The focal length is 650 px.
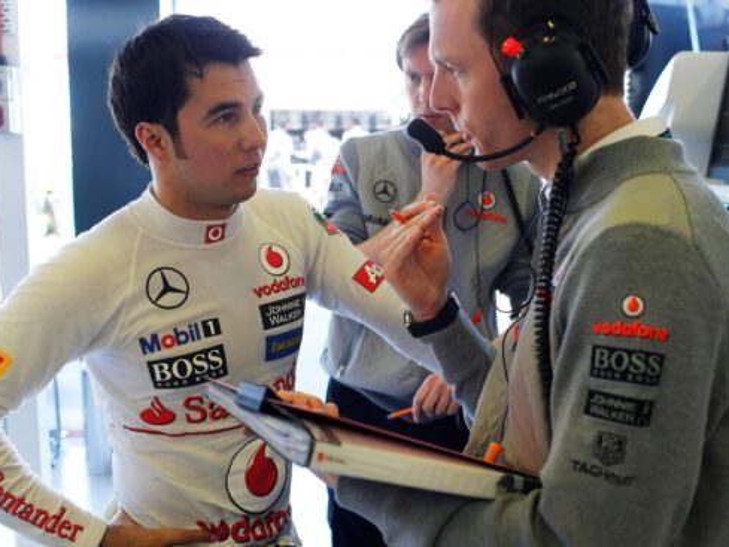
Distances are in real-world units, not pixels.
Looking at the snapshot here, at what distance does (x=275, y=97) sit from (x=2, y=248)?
1360 millimetres

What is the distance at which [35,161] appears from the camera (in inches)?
92.2

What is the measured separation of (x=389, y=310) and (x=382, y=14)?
211 centimetres

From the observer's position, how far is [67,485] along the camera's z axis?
9.46 feet

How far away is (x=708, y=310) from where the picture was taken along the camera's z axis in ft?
1.95

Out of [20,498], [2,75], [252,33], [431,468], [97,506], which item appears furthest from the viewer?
[97,506]

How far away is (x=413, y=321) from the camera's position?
1.09 metres

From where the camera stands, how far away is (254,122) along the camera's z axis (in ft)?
3.97

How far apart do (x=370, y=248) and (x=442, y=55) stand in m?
0.76

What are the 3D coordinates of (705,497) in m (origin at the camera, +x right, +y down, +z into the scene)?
(0.37, 0.24, 0.70)

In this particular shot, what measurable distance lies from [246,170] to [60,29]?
173cm

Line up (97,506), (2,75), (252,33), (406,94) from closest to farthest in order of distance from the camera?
(252,33)
(406,94)
(2,75)
(97,506)

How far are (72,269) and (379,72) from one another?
2.27m

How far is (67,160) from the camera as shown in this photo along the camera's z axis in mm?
2585

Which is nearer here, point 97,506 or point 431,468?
point 431,468

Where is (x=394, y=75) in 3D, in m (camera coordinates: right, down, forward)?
(0.14, -0.94, 3.07)

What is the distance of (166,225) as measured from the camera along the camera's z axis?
3.79 ft

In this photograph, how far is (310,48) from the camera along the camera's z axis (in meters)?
2.96

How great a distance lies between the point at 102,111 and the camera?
2526mm

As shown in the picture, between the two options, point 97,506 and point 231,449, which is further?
point 97,506

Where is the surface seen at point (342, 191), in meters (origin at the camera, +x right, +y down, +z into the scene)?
(-0.06, -0.22, 1.70)

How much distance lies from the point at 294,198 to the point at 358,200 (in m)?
0.30

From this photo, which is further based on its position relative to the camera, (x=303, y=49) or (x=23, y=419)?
(x=303, y=49)
